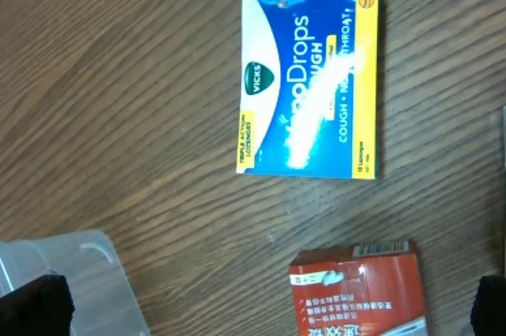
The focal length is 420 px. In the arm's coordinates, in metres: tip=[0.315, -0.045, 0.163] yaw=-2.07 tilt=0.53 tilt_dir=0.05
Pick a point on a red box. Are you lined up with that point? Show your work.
Red box: at (357, 294)
Spot straight below the gripper: (348, 205)
Error right in the picture ~ 0.009 m
Error up in the picture ~ -0.044 m
Picture right, in the arm's axes = (cos(yaw), sin(yaw)) = (cos(-2.07), sin(-2.07)) = (-0.479, -0.878)
Picture up, in the arm's axes = (-sin(yaw), cos(yaw)) = (0.878, -0.479)
Move = error right * picture right + error up * picture up = 0.009 * (-0.479, -0.878) + (-0.044) * (0.878, -0.479) = (-0.043, 0.013) m
New position = tip + move = (0.315, -0.045) + (-0.043, 0.013) = (0.272, -0.032) m
Length of the move = sqrt((-0.043)**2 + 0.013**2) = 0.045 m
Lined up (within 0.02 m)? 0.045 >= 0.02, so no
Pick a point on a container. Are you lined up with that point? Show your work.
Container: at (85, 258)
Spot straight below the gripper: (348, 205)
Error right in the picture ~ -0.164 m
Error up in the picture ~ -0.038 m
Picture right, in the arm's axes = (cos(yaw), sin(yaw)) = (cos(-2.07), sin(-2.07)) = (-0.479, -0.878)
Picture up, in the arm's axes = (-sin(yaw), cos(yaw)) = (0.878, -0.479)
Move = error right * picture right + error up * picture up = -0.164 * (-0.479, -0.878) + (-0.038) * (0.878, -0.479) = (0.045, 0.162) m
New position = tip + move = (0.315, -0.045) + (0.045, 0.162) = (0.360, 0.117) m
Length of the move = sqrt(0.045**2 + 0.162**2) = 0.168 m
Lined up (within 0.02 m)? 0.168 >= 0.02, so no
